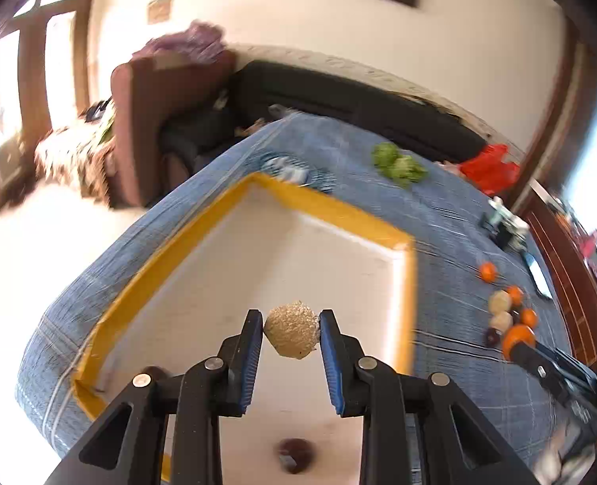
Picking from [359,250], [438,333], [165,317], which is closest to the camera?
[165,317]

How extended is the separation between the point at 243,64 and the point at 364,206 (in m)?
1.75

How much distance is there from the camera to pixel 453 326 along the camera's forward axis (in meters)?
0.26

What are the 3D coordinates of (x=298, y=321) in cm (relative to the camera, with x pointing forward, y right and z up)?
(11.0, 0.0, -3.7)

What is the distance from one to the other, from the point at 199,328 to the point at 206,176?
0.805 feet

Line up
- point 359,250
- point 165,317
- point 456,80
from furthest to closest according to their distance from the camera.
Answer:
1. point 456,80
2. point 359,250
3. point 165,317

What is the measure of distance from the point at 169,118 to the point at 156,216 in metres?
1.19

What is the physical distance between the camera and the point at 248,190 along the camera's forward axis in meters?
0.32

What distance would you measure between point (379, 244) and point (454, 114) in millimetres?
1672

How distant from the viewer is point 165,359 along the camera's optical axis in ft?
0.53

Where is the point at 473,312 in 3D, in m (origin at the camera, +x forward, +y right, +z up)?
(0.277, 0.257, -0.099)

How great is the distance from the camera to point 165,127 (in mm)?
1082

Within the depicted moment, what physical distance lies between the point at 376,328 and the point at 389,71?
1.73 meters

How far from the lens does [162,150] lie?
1157mm

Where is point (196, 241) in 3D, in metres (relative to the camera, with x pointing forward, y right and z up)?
(0.241, -0.108, 0.002)

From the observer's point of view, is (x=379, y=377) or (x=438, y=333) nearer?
(x=379, y=377)

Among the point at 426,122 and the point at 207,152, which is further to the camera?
the point at 426,122

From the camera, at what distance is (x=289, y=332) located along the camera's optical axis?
10.7cm

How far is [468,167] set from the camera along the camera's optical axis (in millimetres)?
1065

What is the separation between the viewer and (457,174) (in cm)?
105.6

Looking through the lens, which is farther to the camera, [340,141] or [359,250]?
[340,141]

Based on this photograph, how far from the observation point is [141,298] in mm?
174

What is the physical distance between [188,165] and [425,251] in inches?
48.45
